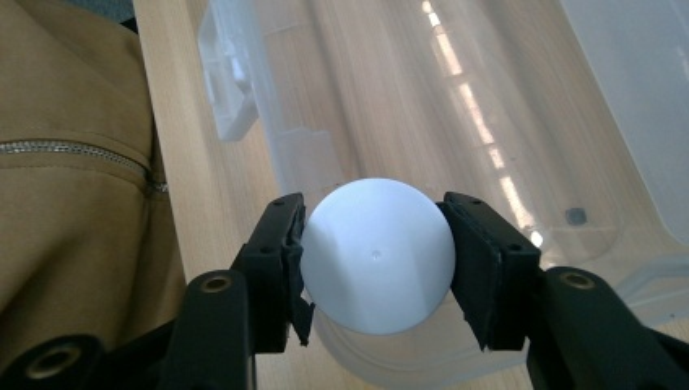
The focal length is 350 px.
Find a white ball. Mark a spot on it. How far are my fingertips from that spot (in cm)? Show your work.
Where the fingertips would meet: pixel (371, 215), depth: about 11.2 cm
White ball: pixel (376, 238), depth: about 7.9 cm
Forward = object depth - fingertip depth = 7.9 - 11.2 = -3.3 cm
Right of the fingertips: about -0.2 cm
Down from the fingertips: about 0.3 cm
Total distance = sqrt(forward^2 + right^2 + down^2) = sqrt((-3.3)^2 + (-0.2)^2 + 0.3^2) = 3.3 cm
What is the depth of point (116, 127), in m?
0.223
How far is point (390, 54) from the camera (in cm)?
24.6
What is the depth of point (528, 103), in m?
0.233
